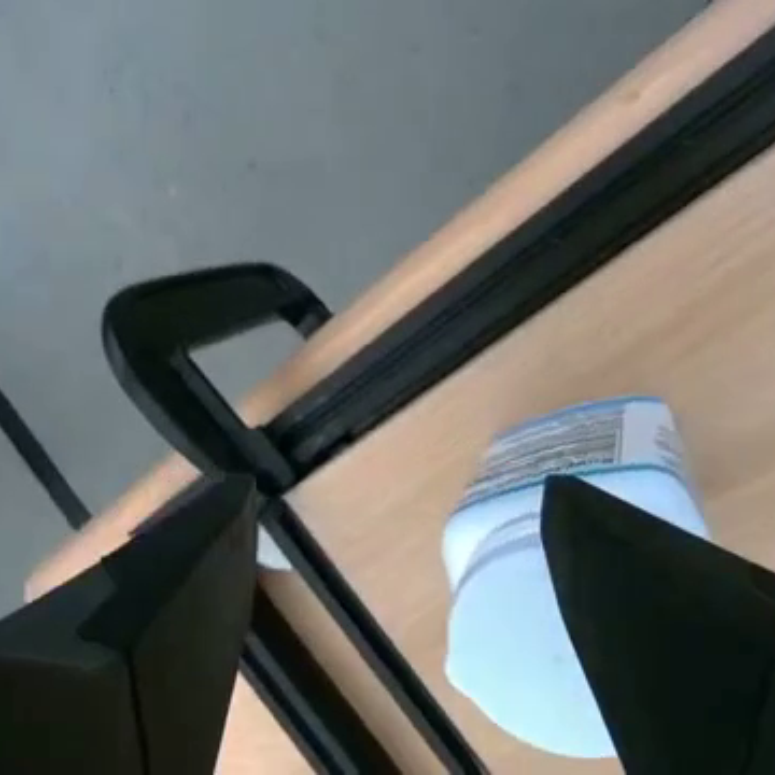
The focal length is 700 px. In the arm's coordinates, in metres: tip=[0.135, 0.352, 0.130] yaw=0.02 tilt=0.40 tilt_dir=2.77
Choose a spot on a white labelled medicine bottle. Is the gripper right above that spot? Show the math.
White labelled medicine bottle: at (515, 625)
Spot straight below the gripper: (487, 406)
Error right in the picture ≈ 0.019 m
Error up in the picture ≈ -0.017 m
Picture right, in the arm's axes = (cos(yaw), sin(yaw)) = (cos(0.02), sin(0.02)) = (1.000, 0.020)
Picture up, in the arm's axes = (-sin(yaw), cos(yaw)) = (-0.020, 1.000)
Move = error right × picture right + error up × picture up = 0.019 × (1.000, 0.020) + (-0.017) × (-0.020, 1.000) = (0.019, -0.017) m
Target = tip + move = (0.135, 0.352) + (0.019, -0.017) = (0.154, 0.335) m
Length of the move = √(0.019² + (-0.017)²) = 0.025 m
Lined up (within 0.02 m)? 0.025 ≥ 0.02, so no
